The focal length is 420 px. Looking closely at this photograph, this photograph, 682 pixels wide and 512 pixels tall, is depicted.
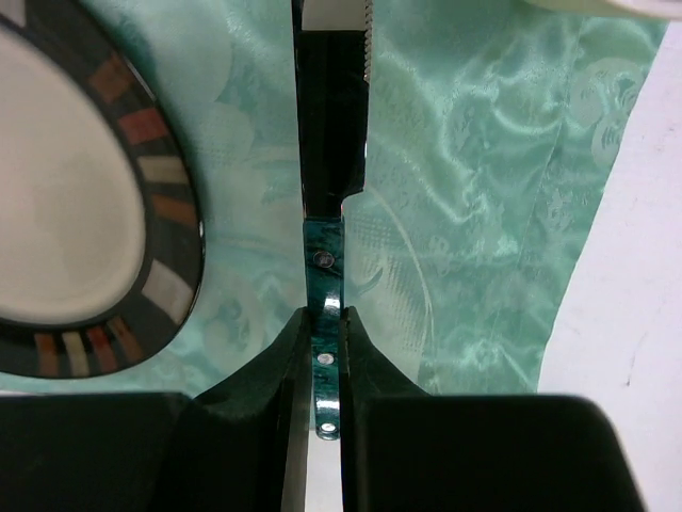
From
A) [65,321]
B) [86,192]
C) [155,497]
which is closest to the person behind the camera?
[155,497]

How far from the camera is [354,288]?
0.710 ft

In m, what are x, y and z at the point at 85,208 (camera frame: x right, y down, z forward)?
(-0.126, -0.025, 0.204)

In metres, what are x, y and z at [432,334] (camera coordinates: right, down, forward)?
(0.048, 0.040, 0.226)

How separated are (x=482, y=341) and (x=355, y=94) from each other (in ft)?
0.548

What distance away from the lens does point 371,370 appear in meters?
0.087

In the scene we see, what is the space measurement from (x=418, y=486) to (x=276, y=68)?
16.8 centimetres

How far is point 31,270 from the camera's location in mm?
227

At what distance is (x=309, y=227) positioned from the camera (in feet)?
0.398

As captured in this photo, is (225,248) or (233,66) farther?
(225,248)

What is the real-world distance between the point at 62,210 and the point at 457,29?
199 mm

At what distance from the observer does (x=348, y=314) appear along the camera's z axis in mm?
131

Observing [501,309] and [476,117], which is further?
[501,309]

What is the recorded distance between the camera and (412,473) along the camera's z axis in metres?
0.030

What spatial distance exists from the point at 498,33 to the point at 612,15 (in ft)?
0.130

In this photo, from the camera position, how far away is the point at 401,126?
175 millimetres

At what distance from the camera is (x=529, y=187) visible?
18.4 cm

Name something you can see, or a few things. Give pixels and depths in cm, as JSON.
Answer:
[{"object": "knife", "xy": [324, 267], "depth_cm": 12.9}]
